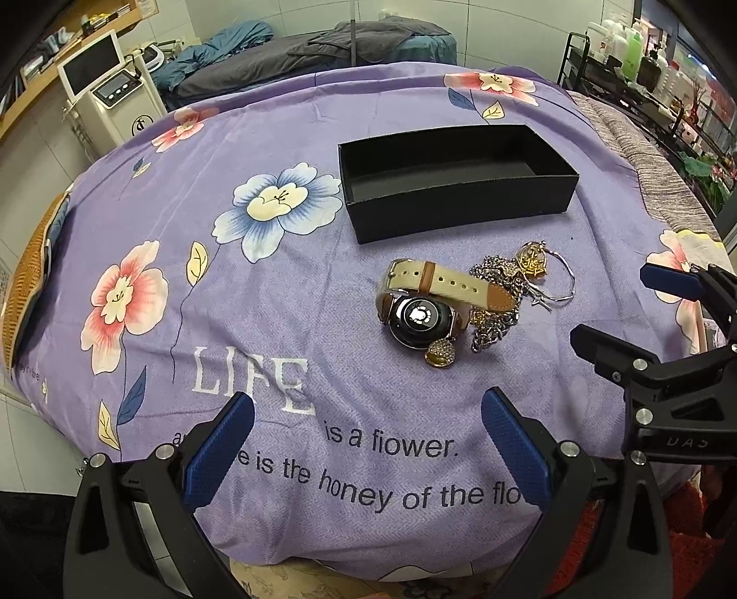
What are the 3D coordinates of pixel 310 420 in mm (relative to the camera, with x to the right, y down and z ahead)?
(-34, 66, 158)

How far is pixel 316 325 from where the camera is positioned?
0.602ft

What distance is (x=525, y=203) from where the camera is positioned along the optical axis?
189 mm

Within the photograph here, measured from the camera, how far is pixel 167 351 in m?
0.185

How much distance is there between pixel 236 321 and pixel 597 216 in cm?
31.7

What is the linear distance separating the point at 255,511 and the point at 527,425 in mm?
158

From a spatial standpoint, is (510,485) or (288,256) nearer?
(510,485)

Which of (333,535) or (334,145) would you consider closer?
(333,535)

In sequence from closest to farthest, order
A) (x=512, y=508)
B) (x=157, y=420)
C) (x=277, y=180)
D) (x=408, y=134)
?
(x=512, y=508) → (x=157, y=420) → (x=408, y=134) → (x=277, y=180)

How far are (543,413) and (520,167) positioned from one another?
23.7cm

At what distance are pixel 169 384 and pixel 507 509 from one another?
0.242 meters

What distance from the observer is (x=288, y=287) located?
7.94 inches

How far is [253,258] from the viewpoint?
0.222 metres

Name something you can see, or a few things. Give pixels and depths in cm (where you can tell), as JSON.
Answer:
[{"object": "gold pendant", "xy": [534, 262], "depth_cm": 17.5}, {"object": "thin silver bangle", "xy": [564, 281]}, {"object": "silver chain", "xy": [495, 322]}, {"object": "heart charm", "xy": [439, 355], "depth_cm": 15.6}, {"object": "woven mat", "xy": [27, 286]}, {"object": "white machine", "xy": [115, 96]}]

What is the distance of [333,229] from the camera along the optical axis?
0.227 m

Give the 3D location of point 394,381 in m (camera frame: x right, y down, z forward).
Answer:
(0.016, 0.041, 0.161)

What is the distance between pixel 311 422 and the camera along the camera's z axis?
0.517ft

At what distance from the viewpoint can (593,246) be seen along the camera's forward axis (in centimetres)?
17.6
